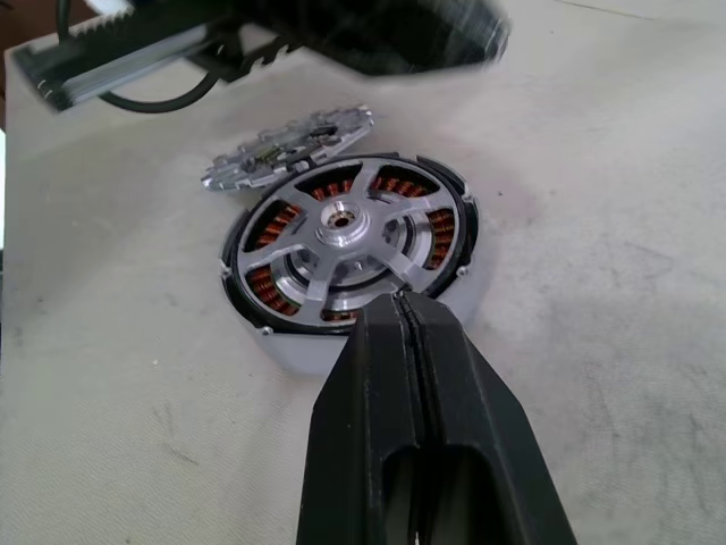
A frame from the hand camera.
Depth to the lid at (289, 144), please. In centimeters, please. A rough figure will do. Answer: approx. 19 centimeters
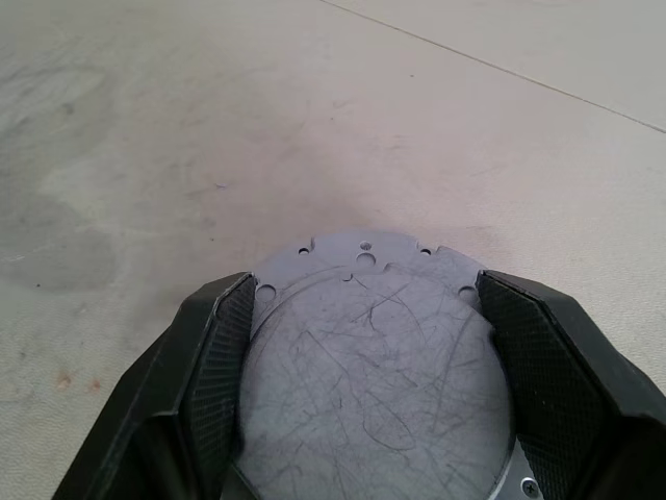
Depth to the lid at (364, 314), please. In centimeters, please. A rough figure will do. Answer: approx. 9 centimeters
